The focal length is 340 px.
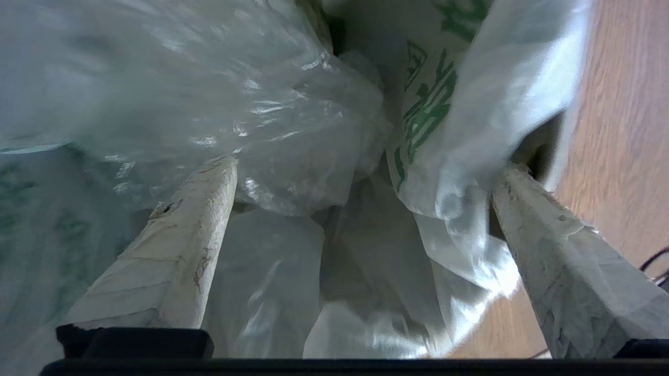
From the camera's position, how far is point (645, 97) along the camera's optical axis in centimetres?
51.4

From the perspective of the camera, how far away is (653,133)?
55.6 cm

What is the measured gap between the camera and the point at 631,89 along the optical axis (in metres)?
0.50

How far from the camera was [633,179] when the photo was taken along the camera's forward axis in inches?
23.67

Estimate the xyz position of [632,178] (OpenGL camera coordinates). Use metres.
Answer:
(0.535, 0.021, -0.601)

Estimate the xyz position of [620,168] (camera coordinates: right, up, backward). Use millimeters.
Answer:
(495, 37, -580)

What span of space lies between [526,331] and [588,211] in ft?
1.04

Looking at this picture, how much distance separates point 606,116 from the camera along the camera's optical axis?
51.1 cm

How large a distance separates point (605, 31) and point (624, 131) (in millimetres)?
192

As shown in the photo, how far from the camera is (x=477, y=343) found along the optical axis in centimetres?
72.5

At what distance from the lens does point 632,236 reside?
69.4cm

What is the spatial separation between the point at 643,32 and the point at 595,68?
0.252 feet

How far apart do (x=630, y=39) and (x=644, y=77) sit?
0.08 m

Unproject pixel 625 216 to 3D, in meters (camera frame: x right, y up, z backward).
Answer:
(0.566, -0.051, -0.651)

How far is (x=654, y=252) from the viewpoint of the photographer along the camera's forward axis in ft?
2.42

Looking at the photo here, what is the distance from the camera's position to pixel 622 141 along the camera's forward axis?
1.795 feet
